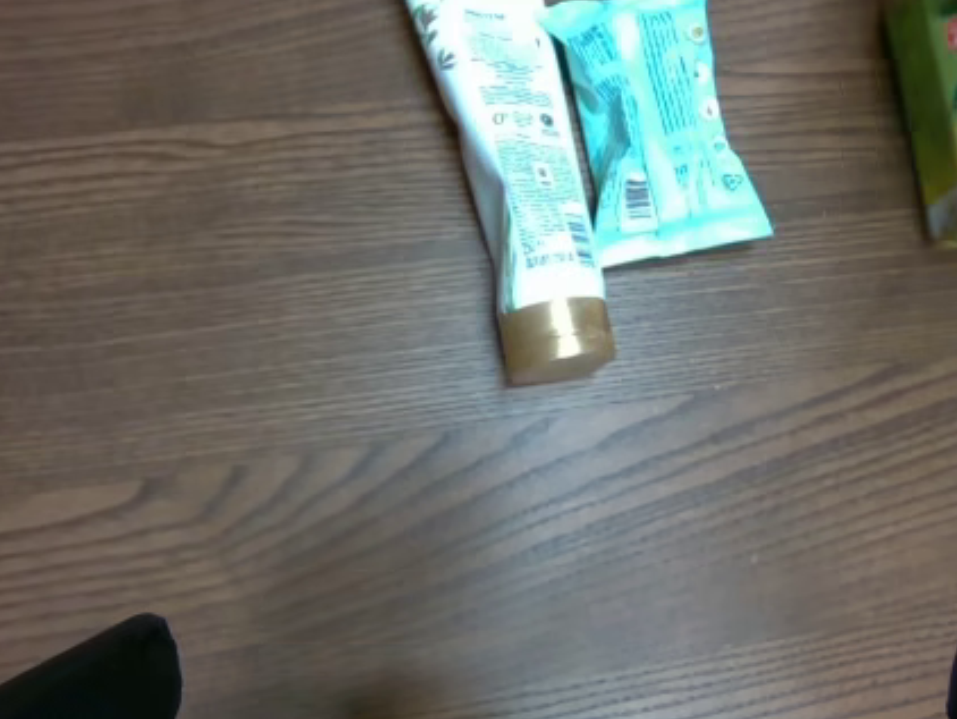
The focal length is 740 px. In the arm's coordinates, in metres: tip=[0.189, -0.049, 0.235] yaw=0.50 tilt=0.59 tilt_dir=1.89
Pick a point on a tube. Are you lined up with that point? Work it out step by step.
Tube: at (486, 41)
Spot straight below the gripper: (484, 532)
Error right in the picture ≈ -0.006 m
Error up in the picture ≈ 0.219 m
Picture right, in the arm's axes = (cos(yaw), sin(yaw)) = (cos(0.50), sin(0.50)) = (0.878, 0.479)
Picture up, in the arm's axes = (-sin(yaw), cos(yaw)) = (-0.479, 0.878)
Move = error right × picture right + error up × picture up = -0.006 × (0.878, 0.479) + 0.219 × (-0.479, 0.878) = (-0.110, 0.189) m
Target = tip + move = (0.189, -0.049) + (-0.110, 0.189) = (0.079, 0.140) m
Distance to move = √((-0.110)² + 0.189²) = 0.219 m
Lined up (within 0.02 m)? 0.219 ≥ 0.02, so no
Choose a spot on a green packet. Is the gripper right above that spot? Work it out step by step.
Green packet: at (672, 180)
Spot straight below the gripper: (484, 532)
Error right in the picture ≈ 0.082 m
Error up in the picture ≈ 0.163 m
Picture right, in the arm's axes = (cos(yaw), sin(yaw)) = (cos(0.50), sin(0.50)) = (0.878, 0.479)
Picture up, in the arm's axes = (-sin(yaw), cos(yaw)) = (-0.479, 0.878)
Move = error right × picture right + error up × picture up = 0.082 × (0.878, 0.479) + 0.163 × (-0.479, 0.878) = (-0.006, 0.182) m
Target = tip + move = (0.189, -0.049) + (-0.006, 0.182) = (0.183, 0.133) m
Distance to move = √((-0.006)² + 0.182²) = 0.182 m
Lined up (within 0.02 m)? 0.182 ≥ 0.02, so no
